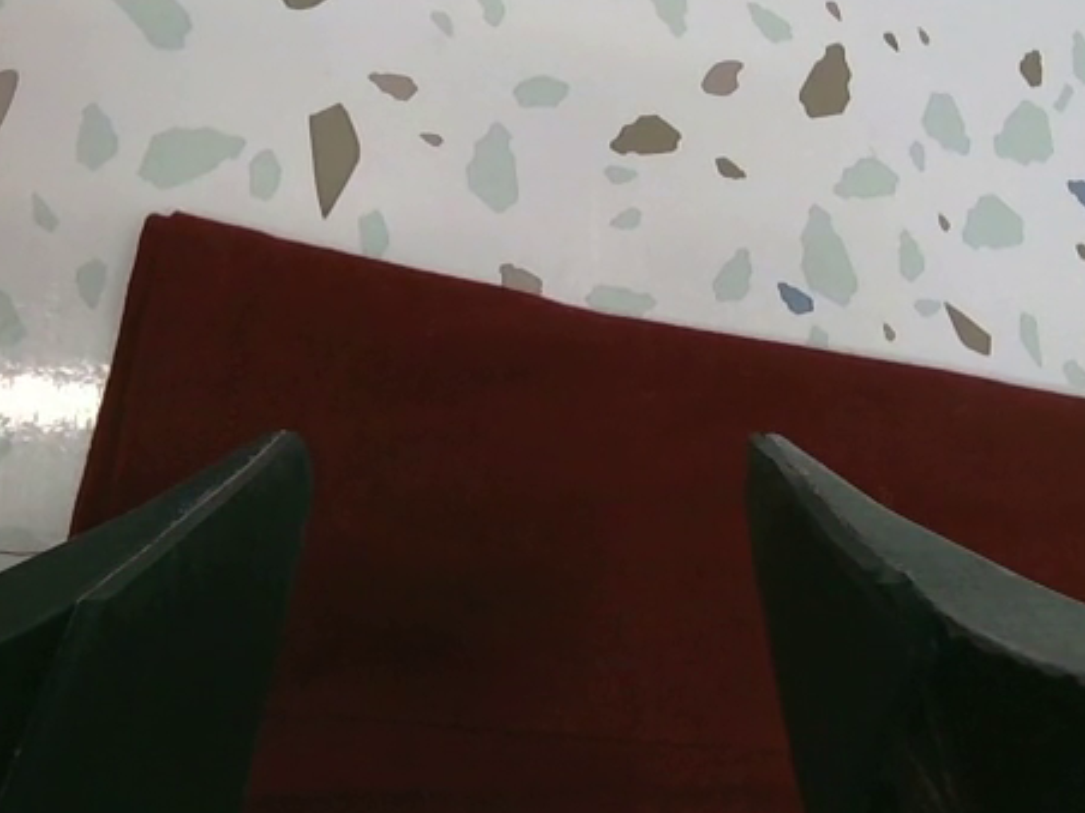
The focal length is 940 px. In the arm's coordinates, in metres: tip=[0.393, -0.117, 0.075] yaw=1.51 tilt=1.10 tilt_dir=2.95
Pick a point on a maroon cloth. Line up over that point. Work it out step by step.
Maroon cloth: at (524, 677)
Where the gripper would land: (461, 474)
Error right in the image ≈ 0.016 m
Error up in the image ≈ -0.043 m
Image right, in the arm's axes = (cos(yaw), sin(yaw)) = (cos(1.51), sin(1.51)) = (0.061, 0.998)
Image up, in the arm's axes = (-sin(yaw), cos(yaw)) = (-0.998, 0.061)
Move = error right × image right + error up × image up = 0.016 × (0.061, 0.998) + (-0.043) × (-0.998, 0.061) = (0.044, 0.013) m
New position = tip + move = (0.393, -0.117) + (0.044, 0.013) = (0.437, -0.104) m
Distance to move = √(0.044² + 0.013²) = 0.046 m
Lined up already (within 0.02 m)? 0.046 ≥ 0.02, so no
